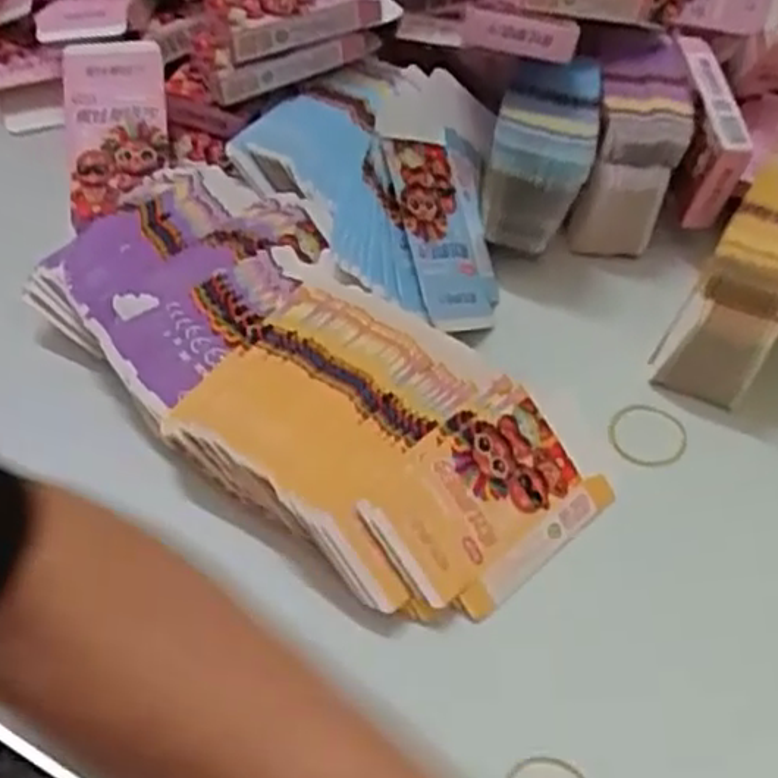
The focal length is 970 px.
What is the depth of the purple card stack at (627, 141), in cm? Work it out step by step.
Endpoints: (644, 32), (624, 256)
Physical size ≈ 14.8 cm
Size in pixels = √((644 - 624)² + (256 - 32)²) = 225 px
Depth = focal length · physical size / size in pixels = 970 · 14.8 / 225 = 63.8 cm
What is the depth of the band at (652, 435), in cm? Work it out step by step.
Endpoints: (607, 435), (687, 435)
Physical size ≈ 4.6 cm
Size in pixels = 687 - 607 = 80 px
Depth = focal length · physical size / size in pixels = 970 · 4.6 / 80 = 55.8 cm
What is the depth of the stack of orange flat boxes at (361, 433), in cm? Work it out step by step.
Endpoints: (266, 317), (554, 555)
Physical size ≈ 19.7 cm
Size in pixels = √((554 - 266)² + (555 - 317)²) = 374 px
Depth = focal length · physical size / size in pixels = 970 · 19.7 / 374 = 51.1 cm
